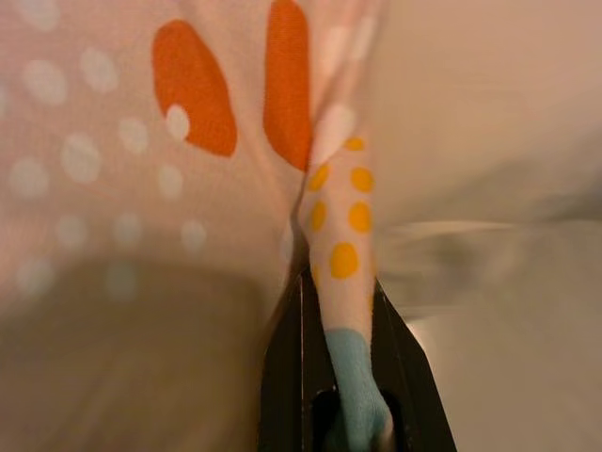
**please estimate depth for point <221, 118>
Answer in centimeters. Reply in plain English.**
Measured from the camera, point <221, 118> is 8.3 cm away.

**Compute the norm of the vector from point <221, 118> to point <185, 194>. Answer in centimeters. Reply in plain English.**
Point <221, 118> and point <185, 194> sit about 1.8 cm from each other.

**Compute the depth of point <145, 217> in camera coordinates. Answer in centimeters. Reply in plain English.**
From the viewpoint of this photo, point <145, 217> is 8.1 cm away.

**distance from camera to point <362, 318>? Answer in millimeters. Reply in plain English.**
From the lens, point <362, 318> is about 75 mm away.

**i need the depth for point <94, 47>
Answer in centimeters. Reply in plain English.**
Point <94, 47> has a depth from the camera of 7.4 cm.

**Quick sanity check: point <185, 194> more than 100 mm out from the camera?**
no

